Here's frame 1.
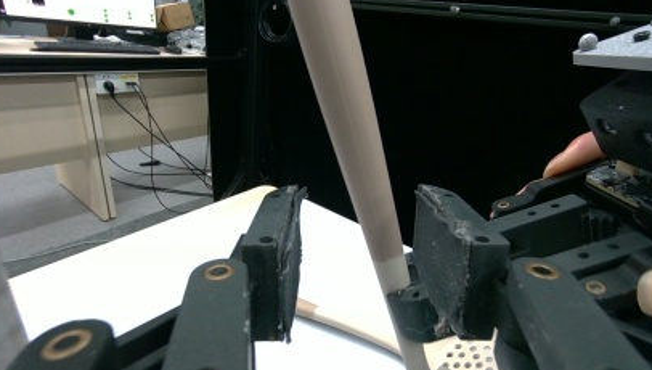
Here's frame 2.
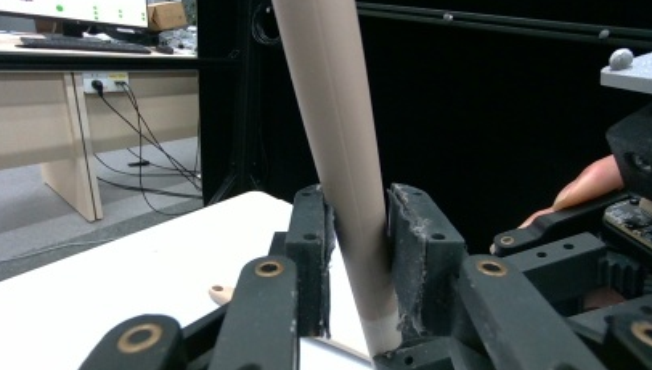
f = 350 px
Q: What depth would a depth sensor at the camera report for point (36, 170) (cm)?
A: 185.2
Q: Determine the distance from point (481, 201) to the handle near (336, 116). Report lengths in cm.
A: 106.7
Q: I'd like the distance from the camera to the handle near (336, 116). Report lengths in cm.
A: 8.5
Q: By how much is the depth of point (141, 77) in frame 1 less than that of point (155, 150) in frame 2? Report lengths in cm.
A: 70.1
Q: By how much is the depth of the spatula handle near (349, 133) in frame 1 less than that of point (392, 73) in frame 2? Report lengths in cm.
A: 97.3
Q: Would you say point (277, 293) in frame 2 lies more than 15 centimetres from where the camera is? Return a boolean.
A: False
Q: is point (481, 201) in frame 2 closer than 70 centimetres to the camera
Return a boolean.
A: False
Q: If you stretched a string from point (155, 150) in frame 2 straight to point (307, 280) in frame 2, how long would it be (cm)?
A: 231.9
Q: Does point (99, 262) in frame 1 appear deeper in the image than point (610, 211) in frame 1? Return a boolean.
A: True
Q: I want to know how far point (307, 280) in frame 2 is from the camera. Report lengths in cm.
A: 7.8
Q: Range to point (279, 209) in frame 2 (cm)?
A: 60.3
